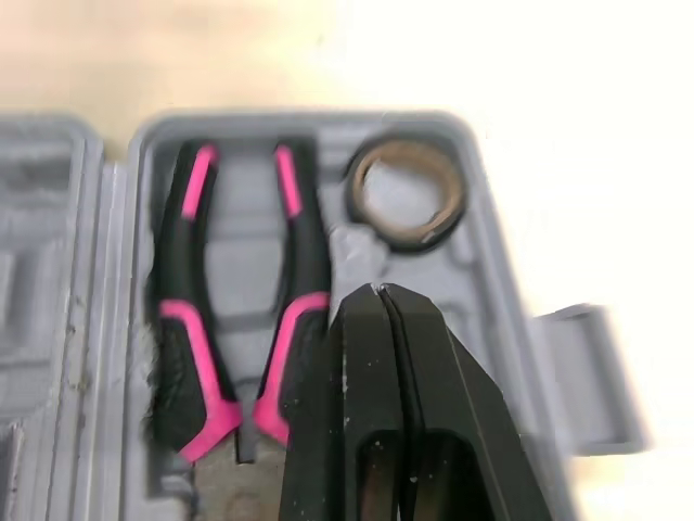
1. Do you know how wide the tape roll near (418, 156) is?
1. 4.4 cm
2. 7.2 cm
1
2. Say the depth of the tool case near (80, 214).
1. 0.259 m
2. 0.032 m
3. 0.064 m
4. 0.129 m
4
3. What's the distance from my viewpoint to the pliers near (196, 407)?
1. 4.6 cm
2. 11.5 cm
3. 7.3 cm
2
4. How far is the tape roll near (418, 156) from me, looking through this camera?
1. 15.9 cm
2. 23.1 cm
1
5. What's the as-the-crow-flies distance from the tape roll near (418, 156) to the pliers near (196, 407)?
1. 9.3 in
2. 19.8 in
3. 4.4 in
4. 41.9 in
3
